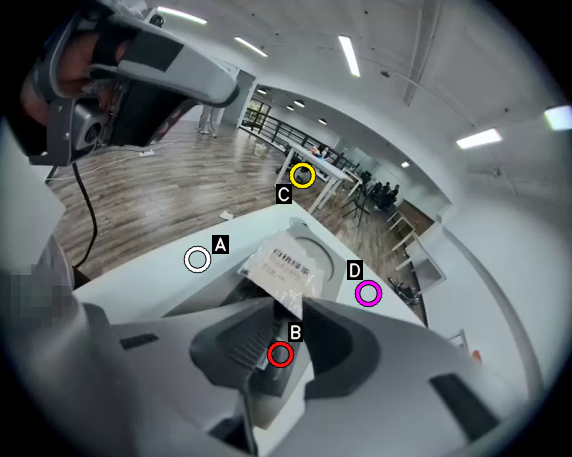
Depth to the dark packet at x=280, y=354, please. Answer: 8.6 cm.
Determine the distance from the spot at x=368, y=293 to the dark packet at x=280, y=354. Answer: 29.3 cm.
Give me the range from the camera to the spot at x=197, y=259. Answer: 17.1 cm.
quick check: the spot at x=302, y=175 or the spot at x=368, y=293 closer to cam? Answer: The spot at x=368, y=293.
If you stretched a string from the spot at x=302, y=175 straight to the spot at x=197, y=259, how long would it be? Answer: 357.4 cm.
